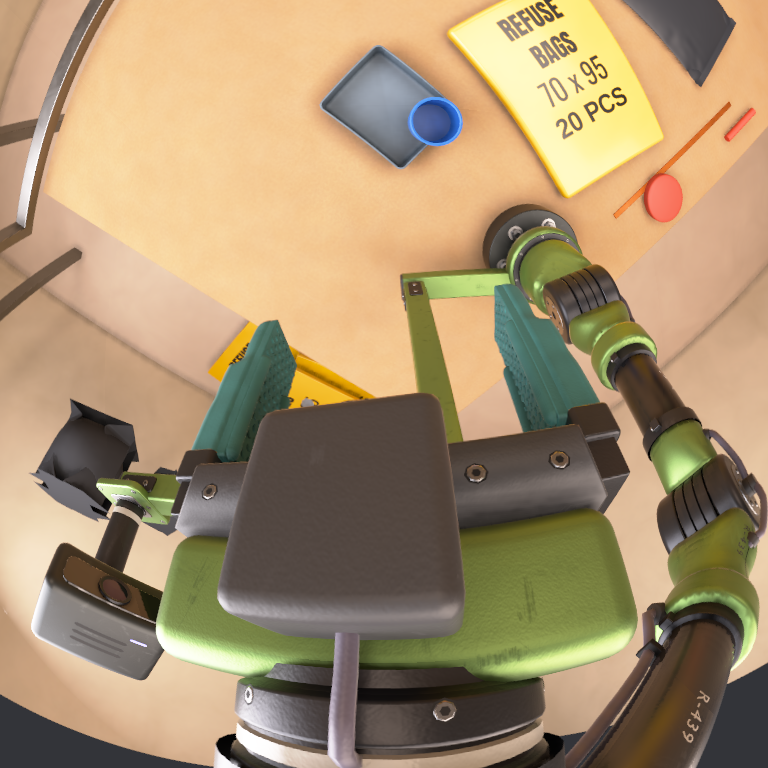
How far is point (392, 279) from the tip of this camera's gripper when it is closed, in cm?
48.8

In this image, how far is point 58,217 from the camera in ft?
3.387

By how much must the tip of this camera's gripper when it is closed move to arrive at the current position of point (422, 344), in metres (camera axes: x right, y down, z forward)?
(0.041, -0.018, 0.234)

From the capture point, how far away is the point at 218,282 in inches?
23.88

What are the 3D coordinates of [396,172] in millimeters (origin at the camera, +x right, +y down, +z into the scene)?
(20, -334, 493)

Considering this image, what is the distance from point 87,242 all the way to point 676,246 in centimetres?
275.1

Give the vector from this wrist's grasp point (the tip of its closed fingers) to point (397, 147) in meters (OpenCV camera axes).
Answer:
(0.019, -0.339, 0.308)

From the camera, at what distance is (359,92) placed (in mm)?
404

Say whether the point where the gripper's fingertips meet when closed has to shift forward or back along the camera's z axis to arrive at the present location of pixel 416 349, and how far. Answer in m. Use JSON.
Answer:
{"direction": "forward", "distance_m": 0.228}

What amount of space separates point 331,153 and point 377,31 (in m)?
0.218

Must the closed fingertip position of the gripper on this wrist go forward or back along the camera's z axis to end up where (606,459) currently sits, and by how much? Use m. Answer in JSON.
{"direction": "back", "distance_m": 0.083}

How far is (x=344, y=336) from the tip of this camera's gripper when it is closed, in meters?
0.548

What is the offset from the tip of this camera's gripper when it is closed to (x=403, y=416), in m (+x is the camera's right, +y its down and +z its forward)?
(0.001, 0.030, -0.103)

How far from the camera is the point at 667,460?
21.6cm

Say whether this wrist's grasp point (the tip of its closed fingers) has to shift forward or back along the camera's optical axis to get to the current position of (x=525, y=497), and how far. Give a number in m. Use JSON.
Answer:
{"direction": "back", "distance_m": 0.095}

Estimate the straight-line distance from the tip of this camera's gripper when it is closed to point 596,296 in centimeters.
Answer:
33.7

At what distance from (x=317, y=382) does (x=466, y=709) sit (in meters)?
1.512

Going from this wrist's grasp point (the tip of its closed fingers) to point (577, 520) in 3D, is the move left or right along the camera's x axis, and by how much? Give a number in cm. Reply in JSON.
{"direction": "right", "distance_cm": 3.3}

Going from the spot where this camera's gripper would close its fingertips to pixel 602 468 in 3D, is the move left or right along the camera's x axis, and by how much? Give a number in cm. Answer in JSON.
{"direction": "right", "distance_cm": 5.0}

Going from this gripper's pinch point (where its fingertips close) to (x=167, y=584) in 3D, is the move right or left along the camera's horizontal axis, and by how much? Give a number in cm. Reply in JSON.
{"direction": "left", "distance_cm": 4.8}
